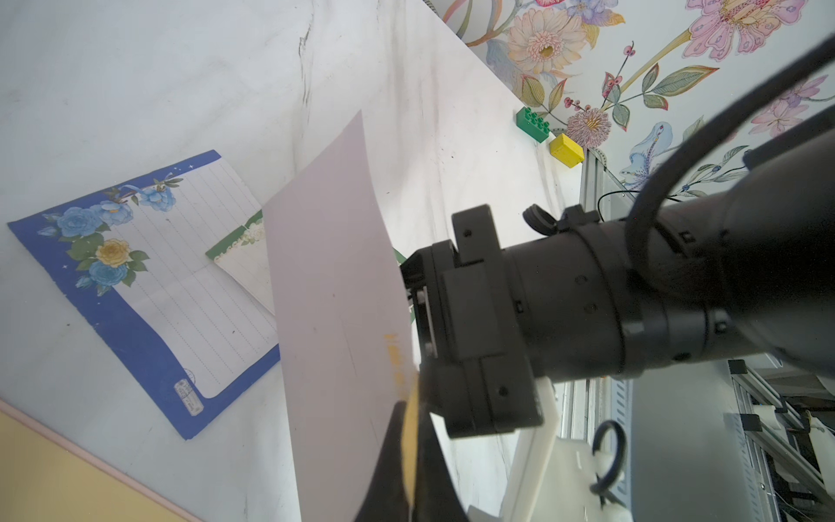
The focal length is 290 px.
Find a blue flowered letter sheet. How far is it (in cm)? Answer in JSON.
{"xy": [157, 281], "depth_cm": 20.7}
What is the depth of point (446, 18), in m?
0.587
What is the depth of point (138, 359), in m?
0.188
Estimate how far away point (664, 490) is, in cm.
39.9
